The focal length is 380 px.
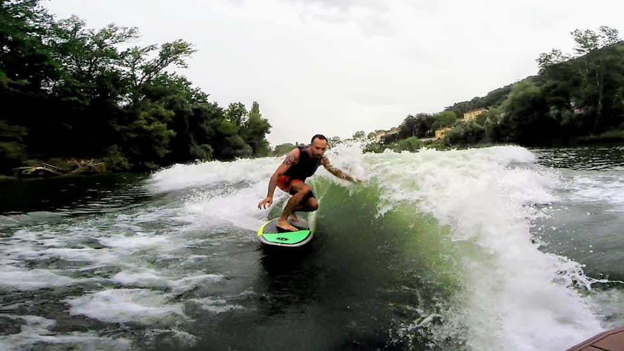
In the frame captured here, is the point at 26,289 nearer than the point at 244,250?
Yes

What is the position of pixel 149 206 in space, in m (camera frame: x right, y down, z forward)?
(-4.31, 0.81, 10.05)

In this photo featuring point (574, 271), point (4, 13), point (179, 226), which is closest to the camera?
point (574, 271)

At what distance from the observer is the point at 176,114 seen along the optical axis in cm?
4348

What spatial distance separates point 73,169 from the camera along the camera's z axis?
90.1 ft

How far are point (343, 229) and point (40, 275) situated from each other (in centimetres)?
411

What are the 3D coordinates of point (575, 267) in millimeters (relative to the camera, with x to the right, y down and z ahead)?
(2762, 958, 3979)

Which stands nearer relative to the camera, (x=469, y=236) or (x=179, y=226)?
(x=469, y=236)

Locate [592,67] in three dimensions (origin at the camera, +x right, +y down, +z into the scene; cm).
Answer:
(3133, -1204, 4241)

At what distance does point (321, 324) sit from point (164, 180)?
635 inches

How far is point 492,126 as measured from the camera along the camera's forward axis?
156 ft

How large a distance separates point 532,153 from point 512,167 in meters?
13.6

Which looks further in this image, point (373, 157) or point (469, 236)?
point (373, 157)

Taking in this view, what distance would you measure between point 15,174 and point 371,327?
26754mm

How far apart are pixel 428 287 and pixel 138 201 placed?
947cm

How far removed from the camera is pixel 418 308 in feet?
11.9

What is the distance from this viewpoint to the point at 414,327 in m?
3.30

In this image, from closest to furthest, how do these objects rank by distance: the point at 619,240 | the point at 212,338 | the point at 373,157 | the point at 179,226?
1. the point at 212,338
2. the point at 619,240
3. the point at 179,226
4. the point at 373,157

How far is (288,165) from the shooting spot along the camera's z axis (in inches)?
225

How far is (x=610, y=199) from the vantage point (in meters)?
6.71

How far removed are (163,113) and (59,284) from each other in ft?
123

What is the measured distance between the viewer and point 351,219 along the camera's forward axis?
20.8ft

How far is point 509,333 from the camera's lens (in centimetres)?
312
